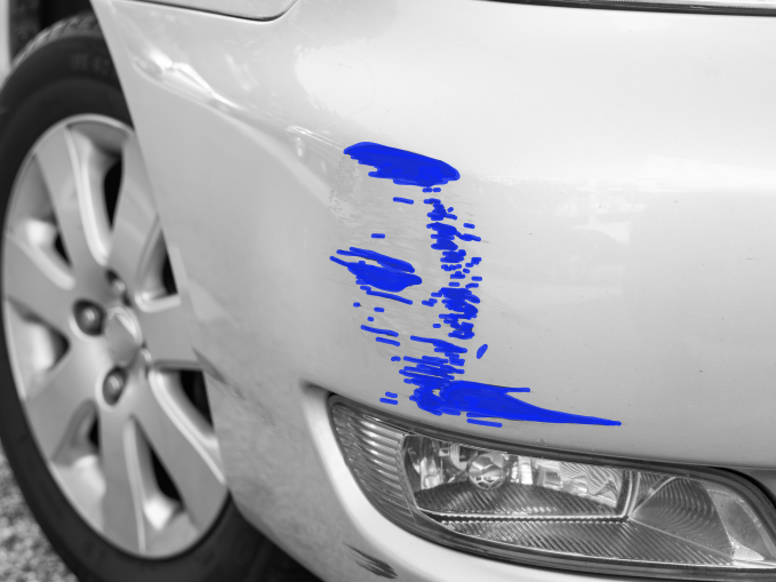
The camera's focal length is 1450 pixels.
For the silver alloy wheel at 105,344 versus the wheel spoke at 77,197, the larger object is the silver alloy wheel.
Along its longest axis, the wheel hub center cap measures 0.2 ft.
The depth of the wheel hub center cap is 4.5 ft.
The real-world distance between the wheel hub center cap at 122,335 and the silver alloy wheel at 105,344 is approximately 0.2 ft.
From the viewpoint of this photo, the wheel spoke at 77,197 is 4.7 ft away.
